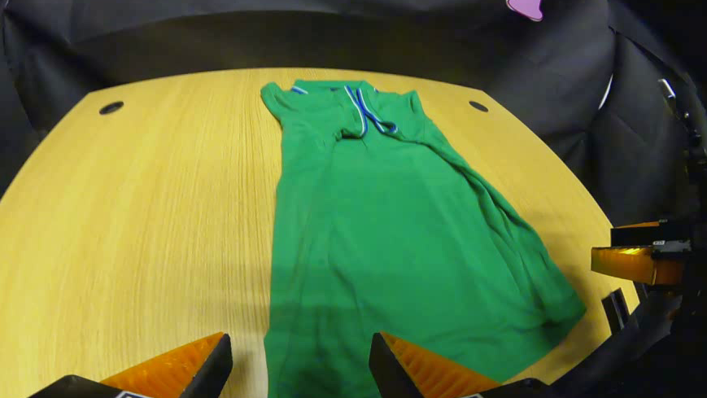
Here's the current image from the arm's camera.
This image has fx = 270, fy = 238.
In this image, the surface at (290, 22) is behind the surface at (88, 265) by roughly 27 cm.
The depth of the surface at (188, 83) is 38 cm.
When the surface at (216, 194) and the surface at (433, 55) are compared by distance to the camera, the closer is the surface at (216, 194).
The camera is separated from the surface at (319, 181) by 25 cm.
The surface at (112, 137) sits 24 cm from the camera.
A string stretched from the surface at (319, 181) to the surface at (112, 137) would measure 31 cm.
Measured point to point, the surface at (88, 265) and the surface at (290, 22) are 56 cm apart.
